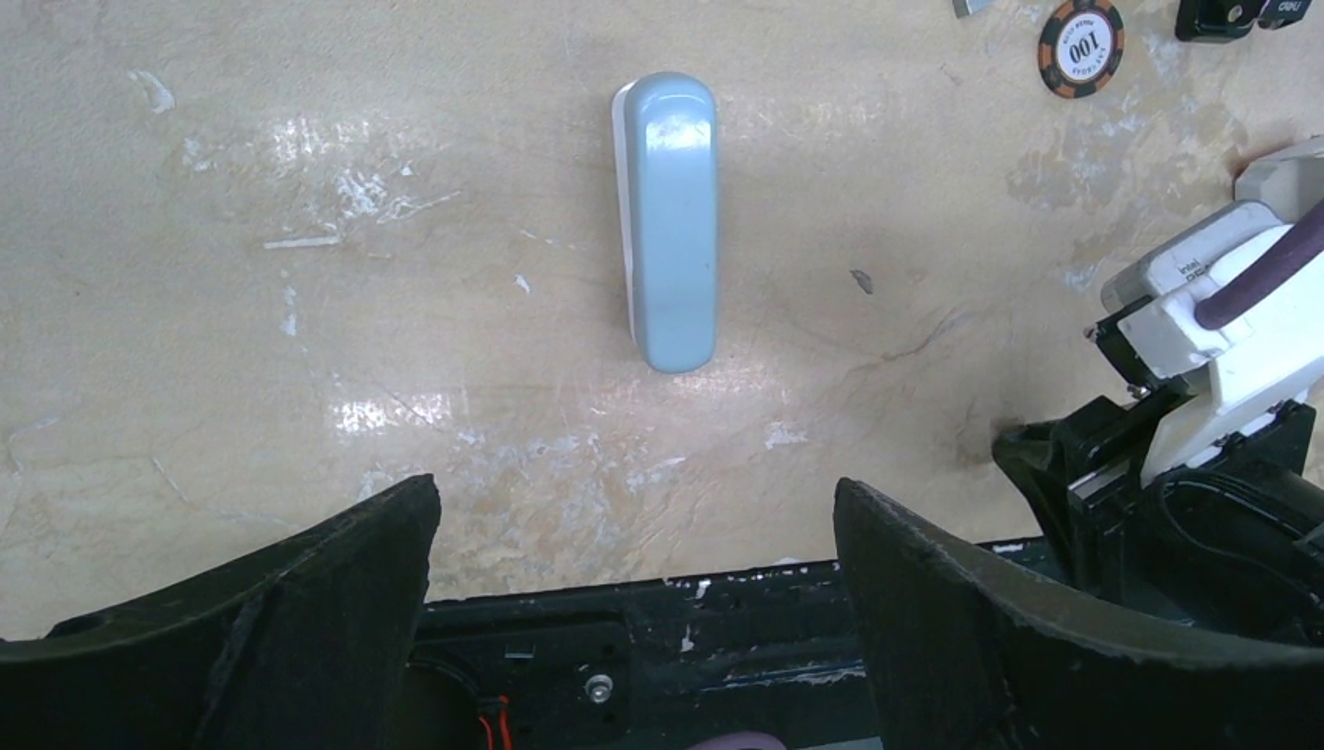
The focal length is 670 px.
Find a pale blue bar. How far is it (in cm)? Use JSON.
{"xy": [672, 219], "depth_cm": 22.5}
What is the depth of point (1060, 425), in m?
0.23
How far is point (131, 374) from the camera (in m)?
0.25
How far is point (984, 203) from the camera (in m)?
0.30
